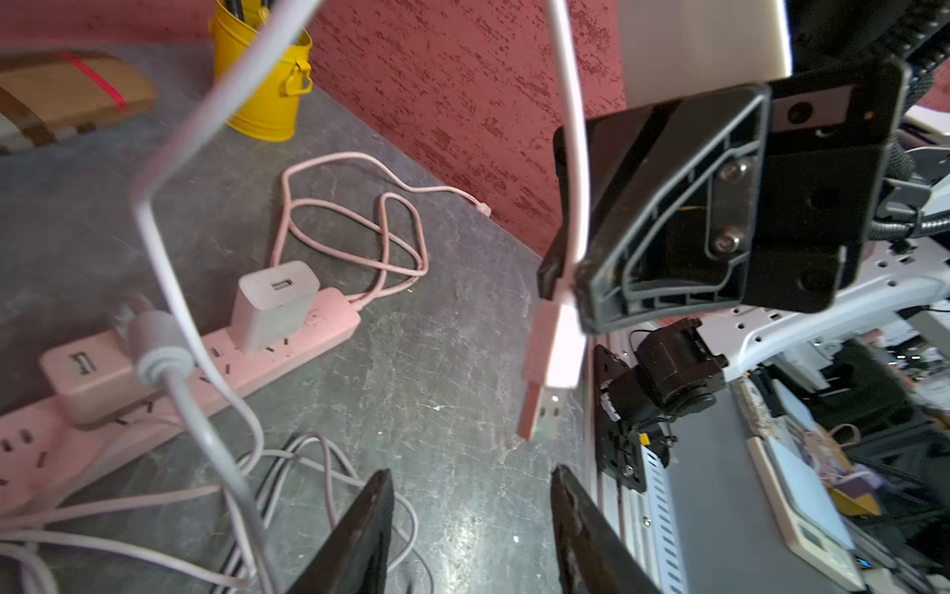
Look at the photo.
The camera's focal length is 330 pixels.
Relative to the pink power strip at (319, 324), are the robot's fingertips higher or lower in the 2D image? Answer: Lower
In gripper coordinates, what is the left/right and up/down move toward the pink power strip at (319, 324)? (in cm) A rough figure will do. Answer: Left: 13 cm; down: 6 cm
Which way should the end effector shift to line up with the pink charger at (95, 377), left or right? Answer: Left
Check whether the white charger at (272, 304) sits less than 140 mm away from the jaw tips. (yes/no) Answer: No
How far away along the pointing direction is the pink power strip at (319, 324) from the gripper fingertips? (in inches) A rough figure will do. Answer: 7 in
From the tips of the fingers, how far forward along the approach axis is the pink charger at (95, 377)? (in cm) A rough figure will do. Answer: 6 cm
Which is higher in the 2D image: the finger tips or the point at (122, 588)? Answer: The finger tips
